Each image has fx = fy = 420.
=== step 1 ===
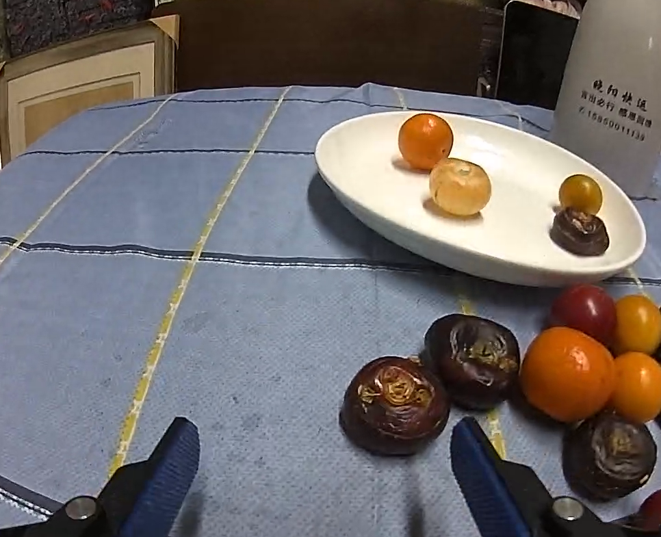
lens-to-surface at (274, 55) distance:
103.1 cm
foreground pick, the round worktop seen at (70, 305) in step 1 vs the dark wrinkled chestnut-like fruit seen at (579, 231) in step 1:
the round worktop
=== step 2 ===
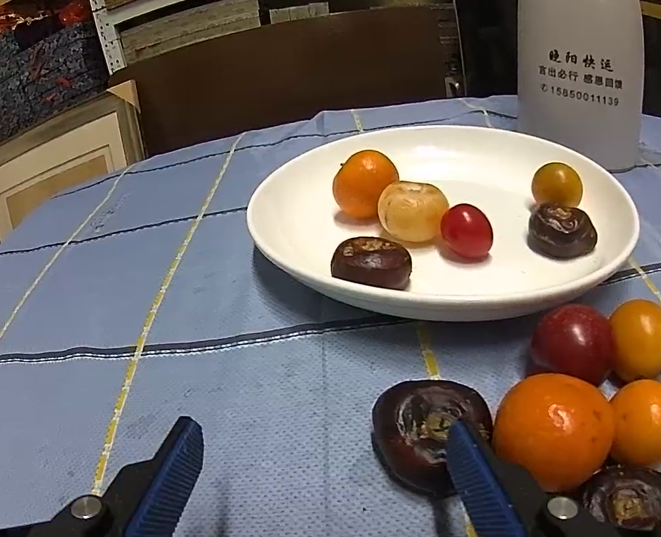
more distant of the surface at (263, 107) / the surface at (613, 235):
the surface at (263, 107)
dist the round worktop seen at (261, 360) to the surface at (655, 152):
48.4 cm
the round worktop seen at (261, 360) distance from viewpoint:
20.4 cm
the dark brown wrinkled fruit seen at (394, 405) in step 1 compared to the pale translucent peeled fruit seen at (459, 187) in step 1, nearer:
the dark brown wrinkled fruit
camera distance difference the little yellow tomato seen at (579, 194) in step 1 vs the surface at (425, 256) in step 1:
5.3 cm
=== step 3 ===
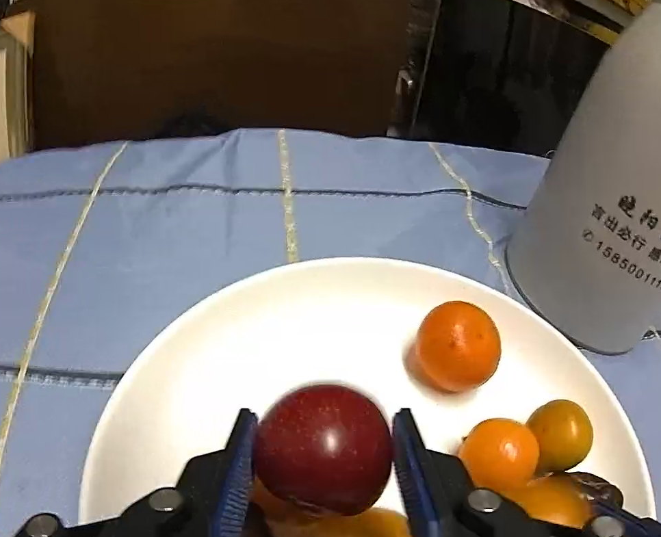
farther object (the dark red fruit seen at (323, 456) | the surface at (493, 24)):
the surface at (493, 24)
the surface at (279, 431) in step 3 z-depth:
9.7 cm
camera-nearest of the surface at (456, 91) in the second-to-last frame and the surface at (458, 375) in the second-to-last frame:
the surface at (458, 375) in the second-to-last frame
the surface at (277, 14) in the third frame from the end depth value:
97.4 cm
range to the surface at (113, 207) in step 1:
29.8 cm
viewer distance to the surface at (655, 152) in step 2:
37.1 cm
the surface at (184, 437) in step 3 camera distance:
16.1 cm
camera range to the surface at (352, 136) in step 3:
98.2 cm
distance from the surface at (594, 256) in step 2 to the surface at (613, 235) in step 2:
2.1 cm
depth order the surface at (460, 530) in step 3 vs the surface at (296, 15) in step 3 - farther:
the surface at (296, 15) in step 3
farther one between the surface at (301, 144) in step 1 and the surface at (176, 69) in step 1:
the surface at (176, 69) in step 1
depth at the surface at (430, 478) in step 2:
12.7 cm
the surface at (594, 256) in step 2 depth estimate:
21.7 cm
